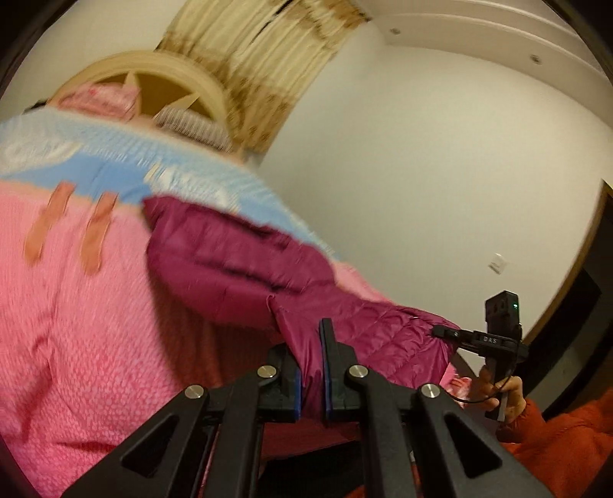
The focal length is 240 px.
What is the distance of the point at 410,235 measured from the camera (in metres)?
1.45

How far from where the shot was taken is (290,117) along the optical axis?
1.86 m

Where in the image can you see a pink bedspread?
(76, 345)

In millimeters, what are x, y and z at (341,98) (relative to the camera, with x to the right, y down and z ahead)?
(328, -1678, 1949)

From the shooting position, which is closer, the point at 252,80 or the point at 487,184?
the point at 487,184

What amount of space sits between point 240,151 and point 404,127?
4.493 feet

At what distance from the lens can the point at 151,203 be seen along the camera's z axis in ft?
1.20

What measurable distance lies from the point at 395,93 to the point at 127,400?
2.39 meters

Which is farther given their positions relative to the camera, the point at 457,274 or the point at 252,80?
the point at 252,80

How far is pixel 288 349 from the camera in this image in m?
0.09

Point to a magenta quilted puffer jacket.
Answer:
(237, 268)

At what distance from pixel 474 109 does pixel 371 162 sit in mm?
990

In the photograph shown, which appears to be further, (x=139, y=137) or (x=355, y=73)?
(x=355, y=73)

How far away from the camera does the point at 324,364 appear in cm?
8.7

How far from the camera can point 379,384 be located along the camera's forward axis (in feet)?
0.23

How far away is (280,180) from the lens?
2.26 m

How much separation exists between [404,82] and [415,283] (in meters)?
1.79

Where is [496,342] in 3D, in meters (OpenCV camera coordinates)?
(0.254, 0.106, 0.231)

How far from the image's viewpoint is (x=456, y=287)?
1209 millimetres
